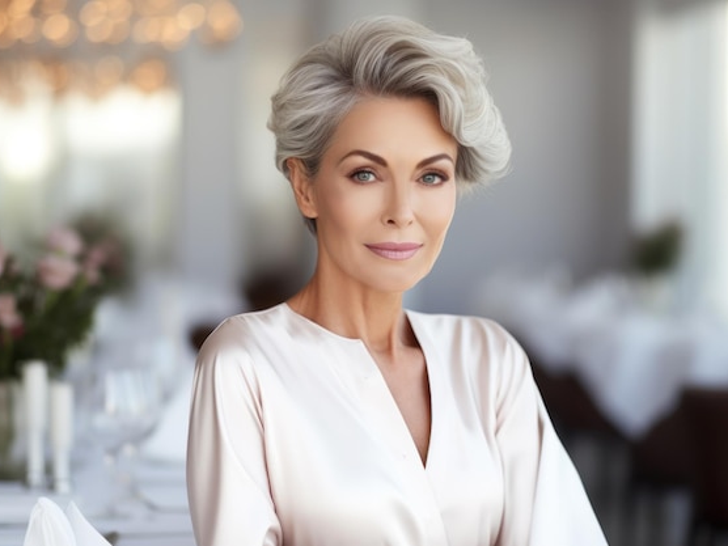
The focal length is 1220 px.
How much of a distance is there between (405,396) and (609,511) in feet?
16.2

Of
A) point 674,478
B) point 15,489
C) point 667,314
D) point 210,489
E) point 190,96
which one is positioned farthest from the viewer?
point 190,96

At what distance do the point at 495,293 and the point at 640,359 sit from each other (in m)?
3.25

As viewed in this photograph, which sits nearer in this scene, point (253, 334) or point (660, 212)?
point (253, 334)

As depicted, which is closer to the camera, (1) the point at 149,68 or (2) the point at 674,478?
(2) the point at 674,478

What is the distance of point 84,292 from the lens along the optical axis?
3340mm

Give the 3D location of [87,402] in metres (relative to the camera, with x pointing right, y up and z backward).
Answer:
(-0.58, -0.27, -2.53)

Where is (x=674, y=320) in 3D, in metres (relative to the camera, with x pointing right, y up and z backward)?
(1.92, -0.29, -7.55)

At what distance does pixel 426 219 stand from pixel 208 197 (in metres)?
11.9

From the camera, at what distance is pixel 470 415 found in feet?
6.09

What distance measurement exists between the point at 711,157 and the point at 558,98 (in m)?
2.49

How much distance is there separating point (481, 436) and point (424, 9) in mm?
11109

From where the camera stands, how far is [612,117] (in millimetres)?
11792

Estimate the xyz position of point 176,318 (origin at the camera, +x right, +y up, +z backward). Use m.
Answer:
(-0.83, -0.20, -5.35)

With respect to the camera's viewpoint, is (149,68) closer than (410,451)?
No

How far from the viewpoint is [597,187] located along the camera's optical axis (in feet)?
39.3

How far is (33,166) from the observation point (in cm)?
1326

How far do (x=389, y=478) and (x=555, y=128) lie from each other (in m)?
10.9

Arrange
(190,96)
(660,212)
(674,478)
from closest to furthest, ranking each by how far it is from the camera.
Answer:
1. (674,478)
2. (660,212)
3. (190,96)

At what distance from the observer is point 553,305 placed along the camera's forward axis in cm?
881

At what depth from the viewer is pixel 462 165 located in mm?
1879

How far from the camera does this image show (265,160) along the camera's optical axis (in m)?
13.8

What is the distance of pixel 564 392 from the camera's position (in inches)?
299
